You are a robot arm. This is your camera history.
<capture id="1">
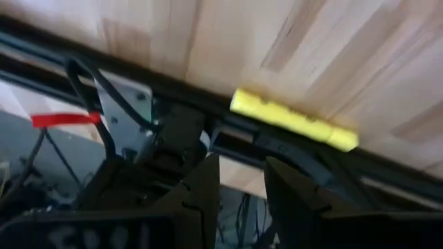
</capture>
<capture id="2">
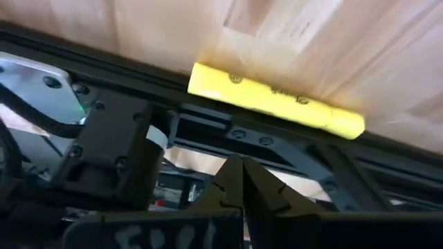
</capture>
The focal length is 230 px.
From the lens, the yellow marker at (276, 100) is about 136 mm away.
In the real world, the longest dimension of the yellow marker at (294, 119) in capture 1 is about 121 mm.
